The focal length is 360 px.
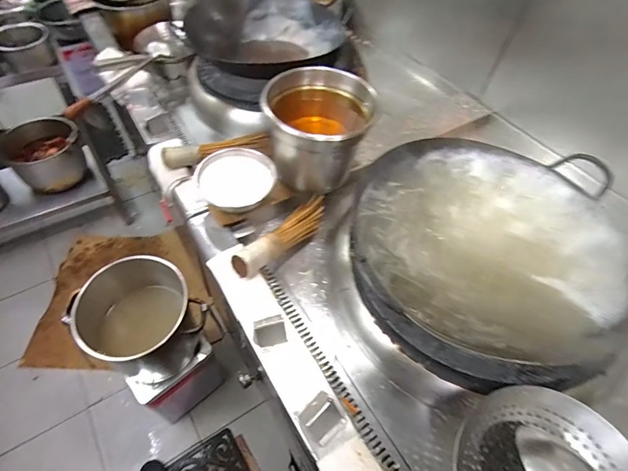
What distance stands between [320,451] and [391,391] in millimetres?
186

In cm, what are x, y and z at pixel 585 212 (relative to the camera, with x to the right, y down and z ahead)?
(46.4, -4.0, 65.7)

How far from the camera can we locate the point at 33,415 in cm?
116.3

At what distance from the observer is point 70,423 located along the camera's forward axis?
1169 mm

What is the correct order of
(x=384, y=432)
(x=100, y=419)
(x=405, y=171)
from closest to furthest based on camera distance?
1. (x=384, y=432)
2. (x=405, y=171)
3. (x=100, y=419)

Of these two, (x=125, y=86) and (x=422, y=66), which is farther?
(x=422, y=66)

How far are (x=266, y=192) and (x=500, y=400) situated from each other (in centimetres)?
53.7

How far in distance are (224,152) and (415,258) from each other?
460mm

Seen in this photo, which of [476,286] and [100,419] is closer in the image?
[476,286]

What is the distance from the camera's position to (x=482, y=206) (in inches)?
26.02

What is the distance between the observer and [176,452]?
3.801 ft

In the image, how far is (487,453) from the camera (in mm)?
552

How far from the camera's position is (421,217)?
0.631 meters

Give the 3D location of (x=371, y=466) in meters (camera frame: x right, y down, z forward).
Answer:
(0.081, 0.334, 0.524)

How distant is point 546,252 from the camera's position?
1.979 ft

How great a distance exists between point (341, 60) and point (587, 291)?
805 mm

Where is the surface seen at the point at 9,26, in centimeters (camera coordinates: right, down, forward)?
(-97.6, -67.2, 105.7)

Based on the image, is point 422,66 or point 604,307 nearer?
point 604,307

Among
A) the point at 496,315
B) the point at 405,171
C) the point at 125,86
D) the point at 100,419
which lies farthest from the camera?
the point at 100,419

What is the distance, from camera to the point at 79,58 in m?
1.990

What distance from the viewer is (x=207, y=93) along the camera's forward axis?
1.005 m

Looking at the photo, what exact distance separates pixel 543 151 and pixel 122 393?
160.1 centimetres

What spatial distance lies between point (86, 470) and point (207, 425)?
15.59 inches
